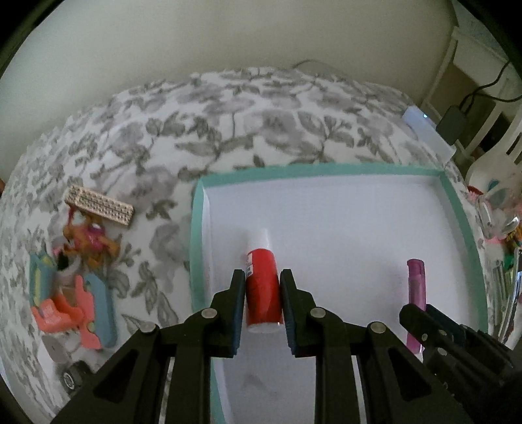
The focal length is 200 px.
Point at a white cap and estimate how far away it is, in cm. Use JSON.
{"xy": [258, 237], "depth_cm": 16.0}
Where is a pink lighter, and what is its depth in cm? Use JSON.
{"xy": [416, 265], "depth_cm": 12.5}
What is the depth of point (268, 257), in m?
0.123
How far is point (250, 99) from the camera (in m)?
0.248
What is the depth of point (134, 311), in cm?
13.6
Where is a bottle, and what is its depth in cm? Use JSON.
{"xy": [263, 298], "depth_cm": 9.9}
